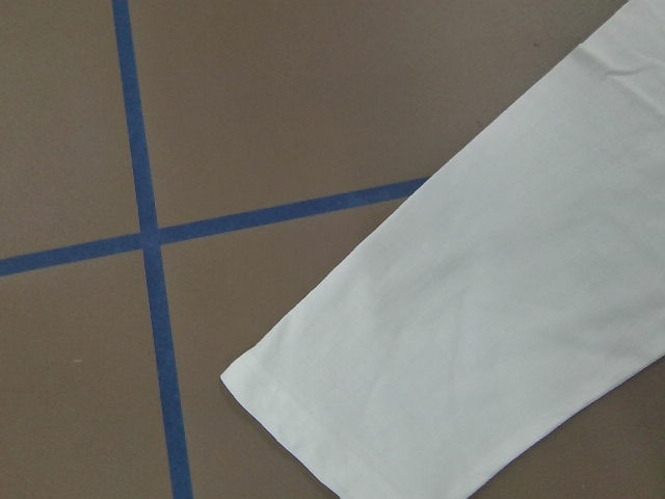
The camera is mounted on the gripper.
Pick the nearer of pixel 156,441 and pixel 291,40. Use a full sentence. Comparing pixel 156,441 and pixel 291,40, the smaller distance from the camera belongs to pixel 156,441.
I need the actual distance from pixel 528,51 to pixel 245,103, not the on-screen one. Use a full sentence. The estimated distance from pixel 245,103 to pixel 528,51 is 183 millimetres.
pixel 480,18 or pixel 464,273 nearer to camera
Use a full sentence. Depth-wise, of pixel 480,18 and pixel 464,273, the nearer is pixel 464,273.
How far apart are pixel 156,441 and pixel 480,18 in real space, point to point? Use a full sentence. The real-world distance between pixel 156,441 and pixel 480,18 is approximately 320 millimetres.
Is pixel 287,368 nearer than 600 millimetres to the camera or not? yep
